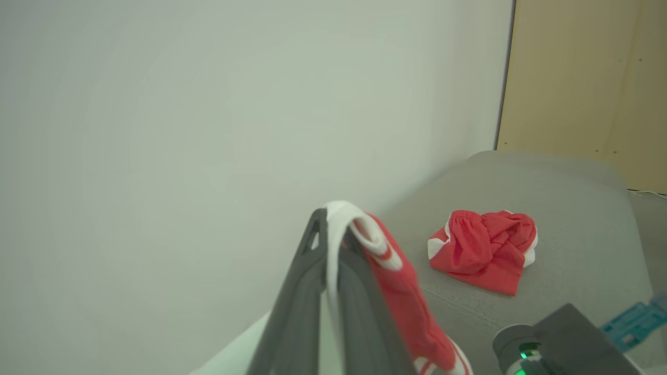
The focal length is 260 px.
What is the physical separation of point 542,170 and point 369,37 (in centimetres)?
73.5

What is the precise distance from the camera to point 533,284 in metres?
0.401

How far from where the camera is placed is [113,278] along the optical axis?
0.361 m

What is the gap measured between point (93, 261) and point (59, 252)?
4.0 centimetres

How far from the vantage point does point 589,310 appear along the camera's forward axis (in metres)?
0.348

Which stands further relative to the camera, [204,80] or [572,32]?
[572,32]

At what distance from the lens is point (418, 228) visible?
0.586 meters

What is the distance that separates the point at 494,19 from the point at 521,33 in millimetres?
265

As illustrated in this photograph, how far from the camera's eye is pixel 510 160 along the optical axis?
0.987m

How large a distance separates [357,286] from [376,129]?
2.276ft

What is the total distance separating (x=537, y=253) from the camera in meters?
0.458

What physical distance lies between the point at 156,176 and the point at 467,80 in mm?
1201

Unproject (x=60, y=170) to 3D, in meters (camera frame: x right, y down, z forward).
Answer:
(-0.337, -0.013, 0.296)

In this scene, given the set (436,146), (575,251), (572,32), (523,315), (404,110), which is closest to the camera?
(523,315)

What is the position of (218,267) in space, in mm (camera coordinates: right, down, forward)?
(-218, 164, 480)

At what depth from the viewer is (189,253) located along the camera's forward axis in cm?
43.5

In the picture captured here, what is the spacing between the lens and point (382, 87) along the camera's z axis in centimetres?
70.6

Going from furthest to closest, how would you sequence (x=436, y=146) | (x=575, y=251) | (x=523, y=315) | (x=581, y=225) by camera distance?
(x=436, y=146), (x=581, y=225), (x=575, y=251), (x=523, y=315)

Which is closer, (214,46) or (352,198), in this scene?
(214,46)

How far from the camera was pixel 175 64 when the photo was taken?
1.178ft

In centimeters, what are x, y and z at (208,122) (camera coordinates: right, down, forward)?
(-20.3, -9.6, 41.1)

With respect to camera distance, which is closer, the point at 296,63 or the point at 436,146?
the point at 296,63

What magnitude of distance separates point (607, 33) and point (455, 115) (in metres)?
0.855
